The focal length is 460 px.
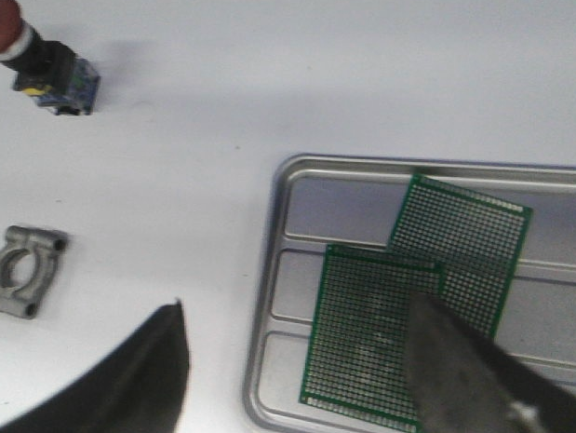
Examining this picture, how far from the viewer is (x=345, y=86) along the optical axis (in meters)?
0.286

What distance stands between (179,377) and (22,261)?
0.235 metres

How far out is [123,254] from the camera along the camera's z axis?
0.925 ft

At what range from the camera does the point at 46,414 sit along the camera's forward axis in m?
0.071

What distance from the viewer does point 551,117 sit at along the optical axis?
25.1 centimetres

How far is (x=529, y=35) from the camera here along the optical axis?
10.62 inches

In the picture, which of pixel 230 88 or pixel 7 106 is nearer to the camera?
pixel 230 88

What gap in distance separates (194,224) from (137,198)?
4.5 centimetres

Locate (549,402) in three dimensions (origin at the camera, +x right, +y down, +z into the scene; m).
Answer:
(0.039, 0.028, 0.069)

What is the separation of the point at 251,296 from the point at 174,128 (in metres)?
0.127

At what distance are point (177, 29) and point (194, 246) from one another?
16.6cm

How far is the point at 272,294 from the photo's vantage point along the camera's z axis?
25.0 cm

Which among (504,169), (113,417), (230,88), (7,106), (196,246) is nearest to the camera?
(113,417)

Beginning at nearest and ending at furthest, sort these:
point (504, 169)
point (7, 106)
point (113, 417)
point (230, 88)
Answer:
1. point (113, 417)
2. point (504, 169)
3. point (230, 88)
4. point (7, 106)

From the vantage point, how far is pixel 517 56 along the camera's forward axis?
267 mm

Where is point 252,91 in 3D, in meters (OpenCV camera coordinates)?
(-0.023, -0.082, 0.301)

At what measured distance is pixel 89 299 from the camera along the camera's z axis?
0.908ft

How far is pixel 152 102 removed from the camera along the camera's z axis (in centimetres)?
31.5

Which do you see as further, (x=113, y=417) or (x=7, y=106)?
(x=7, y=106)

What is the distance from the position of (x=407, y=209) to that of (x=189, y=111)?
0.158m

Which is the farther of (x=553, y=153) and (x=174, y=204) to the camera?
(x=174, y=204)

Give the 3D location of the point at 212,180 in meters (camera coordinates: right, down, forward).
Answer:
(-0.047, -0.023, 0.286)

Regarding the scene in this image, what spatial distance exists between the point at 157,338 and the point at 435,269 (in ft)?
0.571
